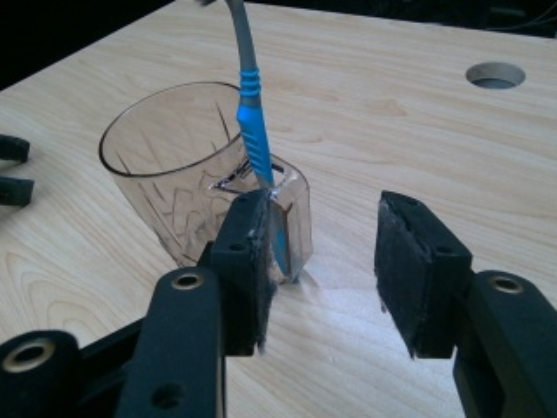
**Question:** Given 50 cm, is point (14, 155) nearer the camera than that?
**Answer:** yes

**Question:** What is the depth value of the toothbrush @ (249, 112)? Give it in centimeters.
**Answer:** 15.2 cm

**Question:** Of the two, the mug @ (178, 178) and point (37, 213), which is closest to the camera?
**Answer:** the mug @ (178, 178)

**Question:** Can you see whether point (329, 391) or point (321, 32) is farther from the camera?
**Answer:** point (321, 32)

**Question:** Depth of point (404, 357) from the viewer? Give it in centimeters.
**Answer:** 18.7 cm

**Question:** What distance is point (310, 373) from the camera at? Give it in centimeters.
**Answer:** 19.1 cm

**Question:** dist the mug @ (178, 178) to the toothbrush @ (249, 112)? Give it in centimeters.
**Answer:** 4.1 cm

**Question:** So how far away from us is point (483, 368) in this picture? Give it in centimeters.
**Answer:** 6.7 cm

